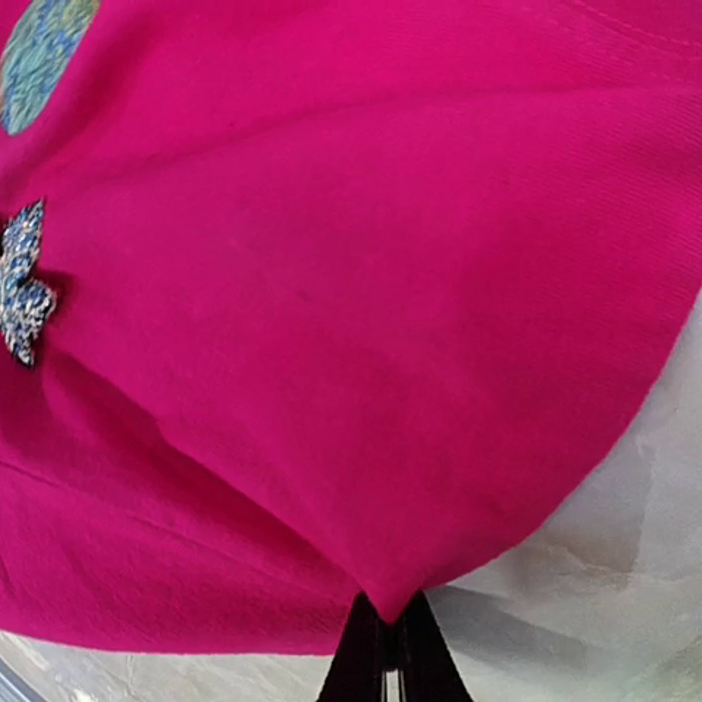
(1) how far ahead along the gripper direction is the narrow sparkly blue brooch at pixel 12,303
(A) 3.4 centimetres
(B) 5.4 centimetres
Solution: (A) 3.4 centimetres
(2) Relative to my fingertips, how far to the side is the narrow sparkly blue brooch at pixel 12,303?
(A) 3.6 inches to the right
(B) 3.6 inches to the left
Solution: (B) 3.6 inches to the left
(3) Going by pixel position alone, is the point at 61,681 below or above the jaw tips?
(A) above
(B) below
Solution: (B) below
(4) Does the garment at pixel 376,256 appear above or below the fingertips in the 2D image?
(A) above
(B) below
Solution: (A) above
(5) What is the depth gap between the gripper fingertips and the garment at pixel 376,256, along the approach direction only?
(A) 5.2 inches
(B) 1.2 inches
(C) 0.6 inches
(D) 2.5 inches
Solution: (C) 0.6 inches
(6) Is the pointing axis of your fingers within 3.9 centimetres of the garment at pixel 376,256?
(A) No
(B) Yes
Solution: (A) No
